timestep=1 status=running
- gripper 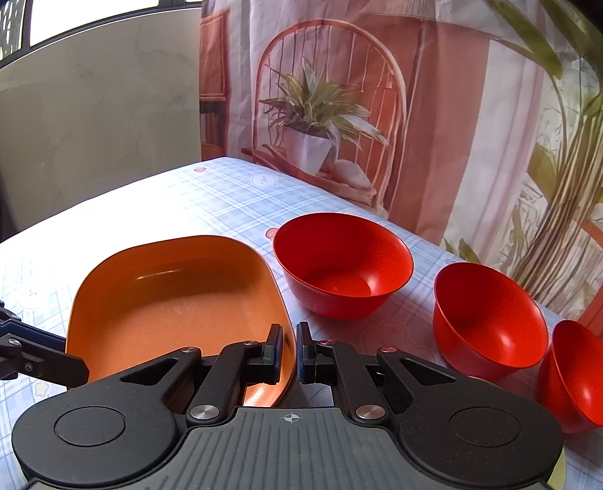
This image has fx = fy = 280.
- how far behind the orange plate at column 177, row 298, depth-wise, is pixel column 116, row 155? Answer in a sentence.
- Pixel column 116, row 155 sits deeper in the scene than the orange plate at column 177, row 298, by 76.9 centimetres.
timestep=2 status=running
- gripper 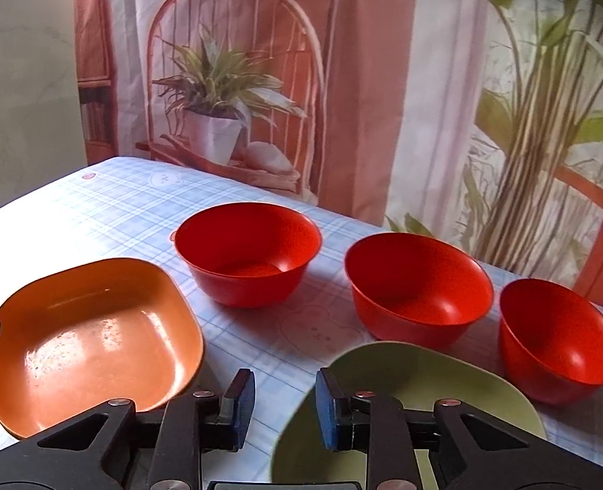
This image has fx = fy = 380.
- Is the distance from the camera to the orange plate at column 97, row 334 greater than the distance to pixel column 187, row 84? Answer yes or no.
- no
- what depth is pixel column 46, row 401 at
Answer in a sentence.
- Relative to the camera, pixel column 46, row 401 sits at a depth of 20.6 centimetres.
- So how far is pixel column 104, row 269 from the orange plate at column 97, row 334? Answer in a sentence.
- The direct distance between pixel column 104, row 269 and the orange plate at column 97, row 334 works out to 5.4 centimetres.
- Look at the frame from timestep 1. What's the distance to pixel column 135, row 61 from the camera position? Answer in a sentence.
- The distance between the lens and pixel column 135, row 61 is 75.7 centimetres.
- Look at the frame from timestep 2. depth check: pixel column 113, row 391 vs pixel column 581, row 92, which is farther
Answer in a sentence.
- Comparing pixel column 581, row 92 and pixel column 113, row 391, the more distant object is pixel column 581, row 92.
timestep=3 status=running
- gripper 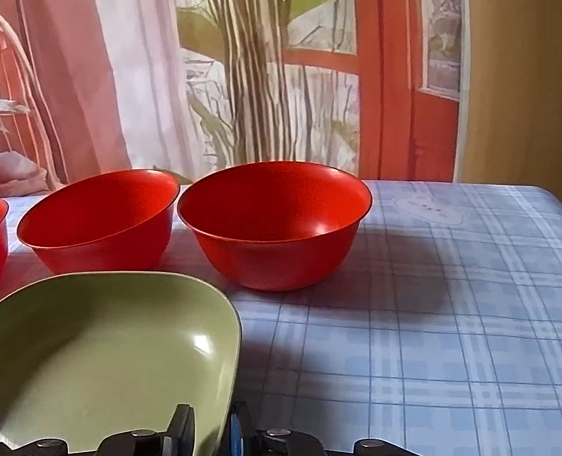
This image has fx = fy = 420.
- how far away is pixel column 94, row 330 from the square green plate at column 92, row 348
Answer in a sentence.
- The distance of the square green plate at column 92, row 348 from pixel column 94, row 330 is about 1.1 centimetres.
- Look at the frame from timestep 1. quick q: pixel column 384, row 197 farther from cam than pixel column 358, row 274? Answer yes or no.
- yes
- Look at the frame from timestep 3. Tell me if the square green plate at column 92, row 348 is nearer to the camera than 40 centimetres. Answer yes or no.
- yes
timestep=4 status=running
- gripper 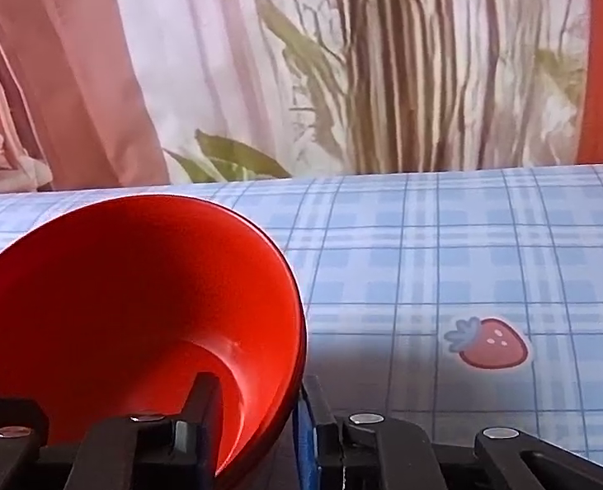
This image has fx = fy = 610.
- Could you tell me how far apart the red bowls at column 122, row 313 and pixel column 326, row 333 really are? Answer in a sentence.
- Going straight from the red bowls at column 122, row 313 to pixel column 326, row 333 covers 8.4 centimetres.
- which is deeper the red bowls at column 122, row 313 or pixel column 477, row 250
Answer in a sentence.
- Of the red bowls at column 122, row 313 and pixel column 477, row 250, the one with the larger depth is pixel column 477, row 250.
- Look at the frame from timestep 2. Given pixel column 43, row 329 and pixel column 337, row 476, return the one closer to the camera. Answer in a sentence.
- Pixel column 43, row 329 and pixel column 337, row 476 differ in depth, and the closer of them is pixel column 337, row 476.
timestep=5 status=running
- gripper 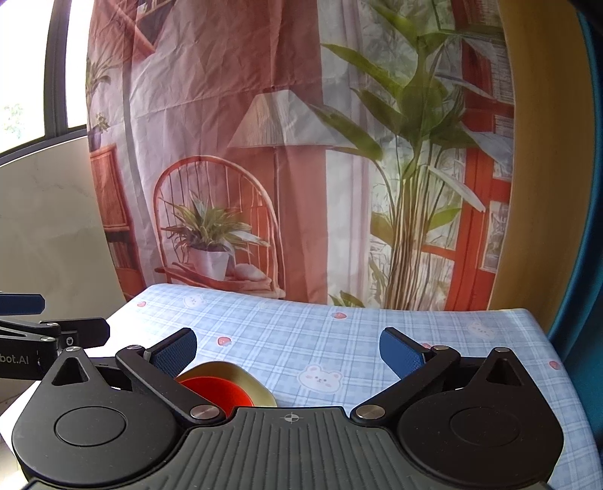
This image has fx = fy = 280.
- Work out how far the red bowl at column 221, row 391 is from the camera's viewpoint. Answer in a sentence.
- From the lens, the red bowl at column 221, row 391 is about 31.6 centimetres away.
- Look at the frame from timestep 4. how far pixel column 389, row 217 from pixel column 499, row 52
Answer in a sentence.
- Pixel column 389, row 217 and pixel column 499, row 52 sit about 12.8 centimetres from each other.
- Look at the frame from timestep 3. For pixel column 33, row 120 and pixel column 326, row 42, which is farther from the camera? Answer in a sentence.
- Between pixel column 33, row 120 and pixel column 326, row 42, the greater distance from the camera belongs to pixel column 33, row 120.
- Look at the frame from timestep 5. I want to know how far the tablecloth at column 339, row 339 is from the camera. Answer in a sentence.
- By my estimate, the tablecloth at column 339, row 339 is 50.0 centimetres from the camera.
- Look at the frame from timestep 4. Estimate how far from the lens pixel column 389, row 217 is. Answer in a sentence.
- From where the picture was taken, pixel column 389, row 217 is about 30.0 centimetres away.
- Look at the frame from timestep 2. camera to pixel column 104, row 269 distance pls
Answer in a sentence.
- From the lens, pixel column 104, row 269 is about 28.5 centimetres away.
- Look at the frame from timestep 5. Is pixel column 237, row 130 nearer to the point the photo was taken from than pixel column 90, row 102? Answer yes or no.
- yes
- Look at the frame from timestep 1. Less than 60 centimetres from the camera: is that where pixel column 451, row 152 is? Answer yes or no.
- yes
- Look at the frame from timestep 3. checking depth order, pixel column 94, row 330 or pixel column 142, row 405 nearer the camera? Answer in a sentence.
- Between pixel column 94, row 330 and pixel column 142, row 405, the one more in the foreground is pixel column 142, row 405.
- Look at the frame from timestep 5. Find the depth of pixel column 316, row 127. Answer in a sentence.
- The distance between the lens and pixel column 316, row 127 is 53.5 centimetres.
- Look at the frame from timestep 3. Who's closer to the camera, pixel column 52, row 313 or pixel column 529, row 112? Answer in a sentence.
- Between pixel column 52, row 313 and pixel column 529, row 112, the one closer to the camera is pixel column 52, row 313.
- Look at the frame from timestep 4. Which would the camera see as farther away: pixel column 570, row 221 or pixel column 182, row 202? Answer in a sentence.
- Of pixel column 570, row 221 and pixel column 182, row 202, the camera is farther from pixel column 570, row 221.
